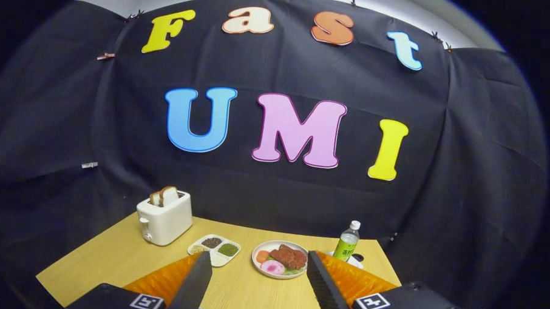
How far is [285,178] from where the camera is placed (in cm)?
85.4

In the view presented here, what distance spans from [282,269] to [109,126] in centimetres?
119.9

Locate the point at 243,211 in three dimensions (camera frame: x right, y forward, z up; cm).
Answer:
(-14.5, 88.1, -30.0)

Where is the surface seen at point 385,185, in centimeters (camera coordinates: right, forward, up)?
(53.3, 84.6, -15.2)

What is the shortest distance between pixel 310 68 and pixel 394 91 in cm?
42.4

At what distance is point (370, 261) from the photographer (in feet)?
1.814

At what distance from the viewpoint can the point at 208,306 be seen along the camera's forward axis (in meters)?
0.327

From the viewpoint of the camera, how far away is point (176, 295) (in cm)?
6.6

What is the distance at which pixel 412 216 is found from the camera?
85.1 cm

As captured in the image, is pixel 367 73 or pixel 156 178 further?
pixel 156 178

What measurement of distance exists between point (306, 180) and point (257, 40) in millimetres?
786

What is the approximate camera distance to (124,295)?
0.158 ft

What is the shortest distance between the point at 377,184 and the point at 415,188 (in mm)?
254

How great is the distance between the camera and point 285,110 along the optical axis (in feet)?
2.694

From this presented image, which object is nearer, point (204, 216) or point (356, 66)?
point (356, 66)

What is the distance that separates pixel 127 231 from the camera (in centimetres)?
59.3

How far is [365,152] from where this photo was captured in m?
0.830

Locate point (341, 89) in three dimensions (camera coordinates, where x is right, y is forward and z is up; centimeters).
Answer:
(29.3, 80.7, 33.4)

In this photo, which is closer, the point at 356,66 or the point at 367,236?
the point at 356,66

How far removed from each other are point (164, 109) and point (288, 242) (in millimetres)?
874

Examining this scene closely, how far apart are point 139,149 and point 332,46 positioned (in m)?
1.130
